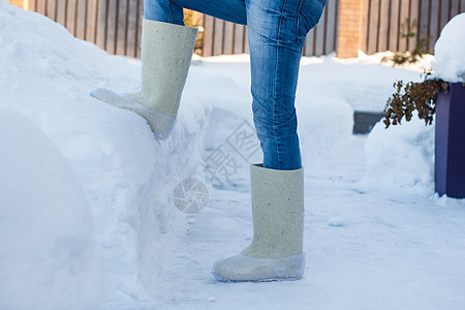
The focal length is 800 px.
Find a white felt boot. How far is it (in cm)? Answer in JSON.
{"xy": [158, 75], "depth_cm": 237.2}
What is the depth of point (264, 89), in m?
2.240
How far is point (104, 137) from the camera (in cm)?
222.0
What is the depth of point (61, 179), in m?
1.863
